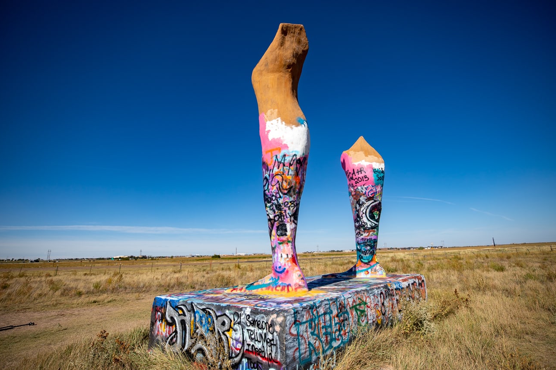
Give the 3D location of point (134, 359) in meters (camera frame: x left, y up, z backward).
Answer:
(1.95, -2.37, -3.92)

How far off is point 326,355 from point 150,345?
8.30 ft

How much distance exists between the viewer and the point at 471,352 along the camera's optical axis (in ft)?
13.6

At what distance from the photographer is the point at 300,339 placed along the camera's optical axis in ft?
9.48

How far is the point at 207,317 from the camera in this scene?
345 centimetres

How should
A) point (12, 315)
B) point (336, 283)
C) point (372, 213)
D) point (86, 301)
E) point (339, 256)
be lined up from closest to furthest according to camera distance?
point (336, 283)
point (372, 213)
point (12, 315)
point (86, 301)
point (339, 256)

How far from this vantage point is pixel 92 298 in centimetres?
1139

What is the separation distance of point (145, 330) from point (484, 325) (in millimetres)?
6527

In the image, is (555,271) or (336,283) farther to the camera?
(555,271)

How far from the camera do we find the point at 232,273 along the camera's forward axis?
62.5 feet

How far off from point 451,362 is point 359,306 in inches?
49.8

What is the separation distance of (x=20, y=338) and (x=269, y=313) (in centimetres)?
658

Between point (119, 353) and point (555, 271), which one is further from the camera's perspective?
point (555, 271)

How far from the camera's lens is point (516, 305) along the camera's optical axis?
6997mm

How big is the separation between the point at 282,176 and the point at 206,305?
1.90m

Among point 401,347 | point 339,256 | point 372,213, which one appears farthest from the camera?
point 339,256

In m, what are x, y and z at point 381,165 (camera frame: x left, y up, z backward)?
(-2.61, 0.50, -7.28)

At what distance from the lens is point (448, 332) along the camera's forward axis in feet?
17.1

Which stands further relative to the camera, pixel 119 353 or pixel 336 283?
pixel 336 283

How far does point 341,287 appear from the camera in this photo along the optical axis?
4.71 m

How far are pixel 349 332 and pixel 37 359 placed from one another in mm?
4387

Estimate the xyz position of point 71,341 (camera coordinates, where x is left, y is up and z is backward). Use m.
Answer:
(3.97, -3.01, -5.55)

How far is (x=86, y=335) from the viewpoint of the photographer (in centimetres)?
604
